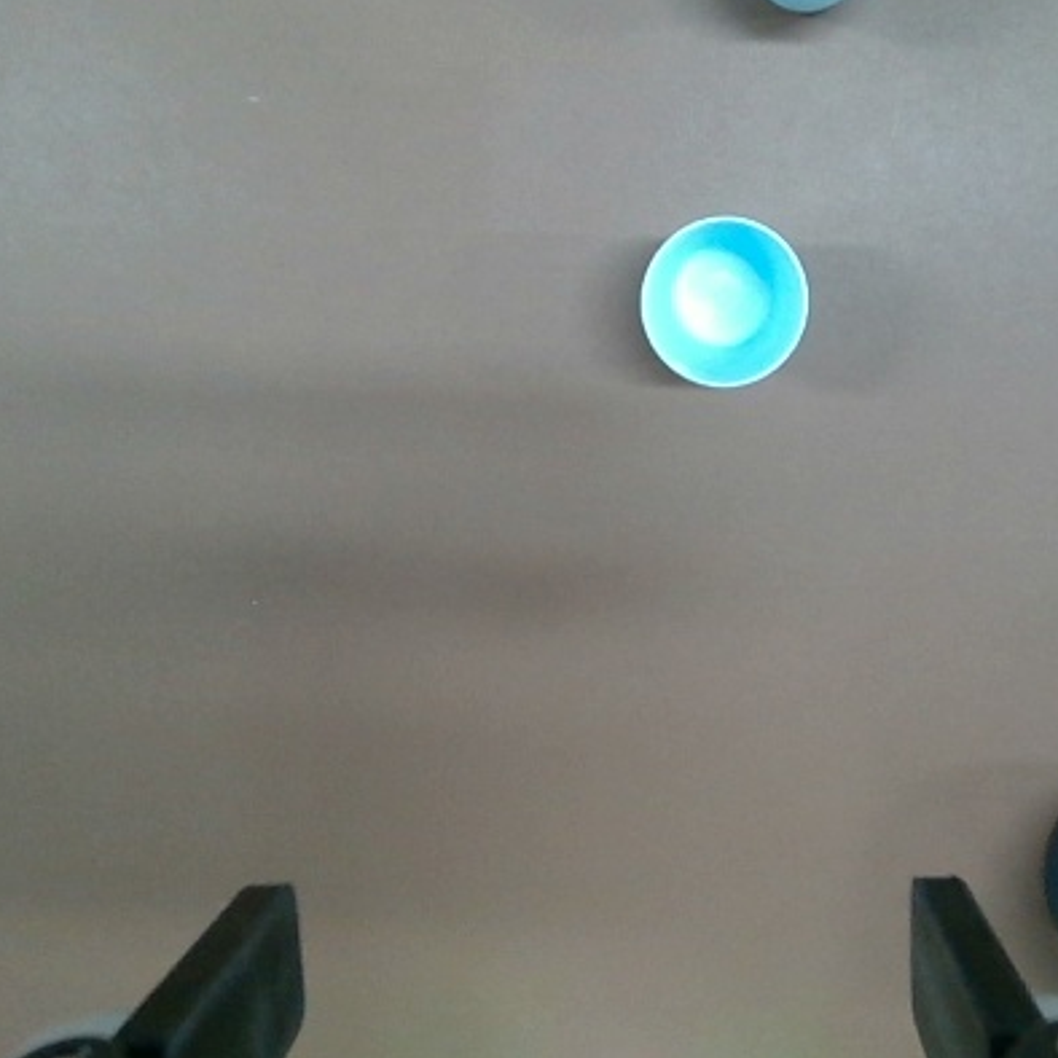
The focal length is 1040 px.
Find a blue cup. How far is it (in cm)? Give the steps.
Location: (729, 283)
Edge pixels: (725, 218), (725, 385)
Size in the image = 385 - 218 = 167 px
Actual size ≈ 8.2 cm
Depth = focal length × actual size / size in the image = 1040 × 8.2 / 167 = 51.1 cm
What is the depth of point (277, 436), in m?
0.578
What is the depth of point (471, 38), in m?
0.522
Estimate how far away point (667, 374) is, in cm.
56.2
